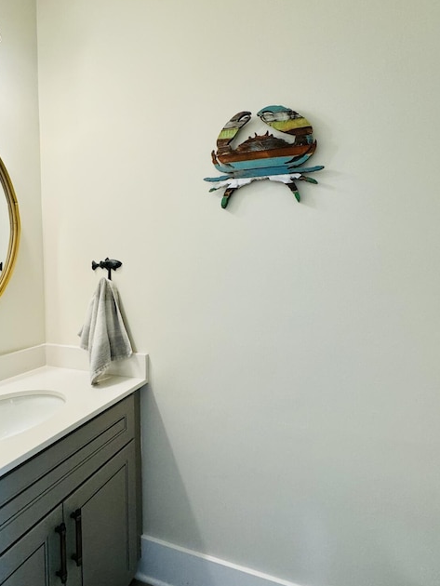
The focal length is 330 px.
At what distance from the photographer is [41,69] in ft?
4.72

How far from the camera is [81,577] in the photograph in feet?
3.35

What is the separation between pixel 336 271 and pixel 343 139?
42 cm

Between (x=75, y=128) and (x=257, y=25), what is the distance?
2.76 feet

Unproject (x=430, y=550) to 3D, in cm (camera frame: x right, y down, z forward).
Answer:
(65, 80, 109)

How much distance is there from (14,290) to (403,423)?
5.16ft

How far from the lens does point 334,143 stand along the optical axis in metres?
1.08

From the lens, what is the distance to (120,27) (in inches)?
50.7

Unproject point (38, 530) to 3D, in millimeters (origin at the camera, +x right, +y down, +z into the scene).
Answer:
(-489, 636, 876)

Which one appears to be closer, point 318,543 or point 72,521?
point 72,521

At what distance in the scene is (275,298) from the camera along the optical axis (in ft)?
3.86

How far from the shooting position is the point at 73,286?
146cm

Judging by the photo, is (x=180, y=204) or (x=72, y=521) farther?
(x=180, y=204)

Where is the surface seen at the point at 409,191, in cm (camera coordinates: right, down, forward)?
(57, -31, 102)

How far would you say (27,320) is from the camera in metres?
1.46

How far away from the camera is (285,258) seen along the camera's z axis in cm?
116

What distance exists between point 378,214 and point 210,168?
596 mm

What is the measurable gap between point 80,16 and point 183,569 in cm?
236

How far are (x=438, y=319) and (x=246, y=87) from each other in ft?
3.27

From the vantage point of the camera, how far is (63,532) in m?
0.94

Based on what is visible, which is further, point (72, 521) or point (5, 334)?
point (5, 334)
